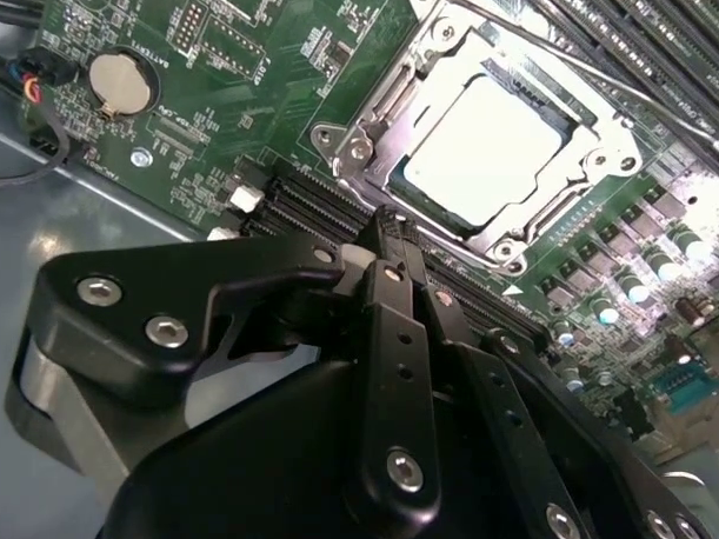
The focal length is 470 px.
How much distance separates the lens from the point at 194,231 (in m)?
0.190

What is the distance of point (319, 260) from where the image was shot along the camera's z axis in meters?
0.109

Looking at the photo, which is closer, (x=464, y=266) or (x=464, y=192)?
(x=464, y=192)

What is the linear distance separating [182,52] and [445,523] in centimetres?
15.5

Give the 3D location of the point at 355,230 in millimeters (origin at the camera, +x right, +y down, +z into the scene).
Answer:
(-1, -16, 186)

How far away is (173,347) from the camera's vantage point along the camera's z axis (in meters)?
0.068

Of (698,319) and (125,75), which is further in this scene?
(698,319)

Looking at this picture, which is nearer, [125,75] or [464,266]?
[125,75]

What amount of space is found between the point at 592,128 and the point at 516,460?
0.127 meters

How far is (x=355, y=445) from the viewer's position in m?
0.065

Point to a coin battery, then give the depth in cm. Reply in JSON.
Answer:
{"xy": [115, 80], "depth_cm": 15.3}

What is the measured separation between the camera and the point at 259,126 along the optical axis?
16.5 centimetres

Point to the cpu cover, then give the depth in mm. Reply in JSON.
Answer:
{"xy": [377, 121], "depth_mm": 157}

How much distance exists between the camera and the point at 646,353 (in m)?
0.217

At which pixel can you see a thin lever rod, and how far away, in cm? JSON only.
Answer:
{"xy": [617, 84], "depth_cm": 15.0}

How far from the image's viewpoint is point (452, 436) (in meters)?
0.083

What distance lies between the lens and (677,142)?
0.161 metres

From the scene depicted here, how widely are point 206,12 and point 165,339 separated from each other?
0.121 meters

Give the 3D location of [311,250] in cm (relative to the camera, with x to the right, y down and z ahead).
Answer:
(-1.1, -0.5, 11.1)
